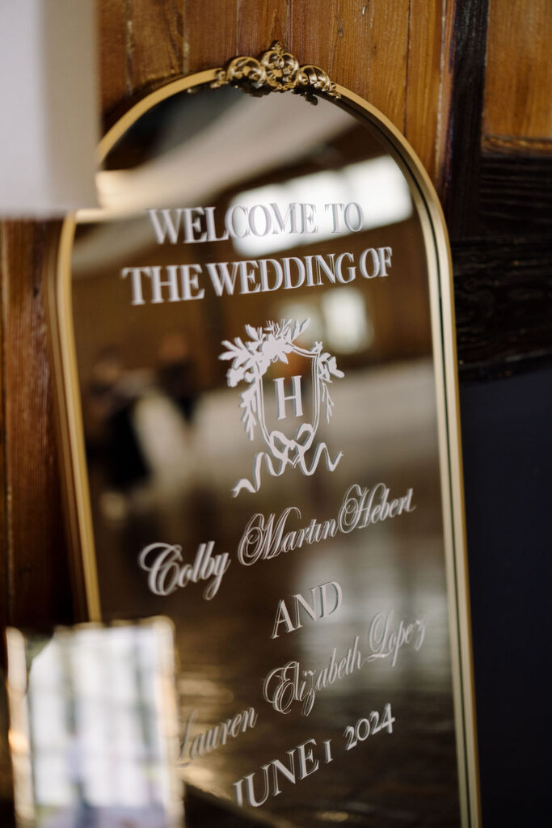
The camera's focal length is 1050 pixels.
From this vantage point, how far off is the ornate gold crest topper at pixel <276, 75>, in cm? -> 153.5
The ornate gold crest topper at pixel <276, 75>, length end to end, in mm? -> 170
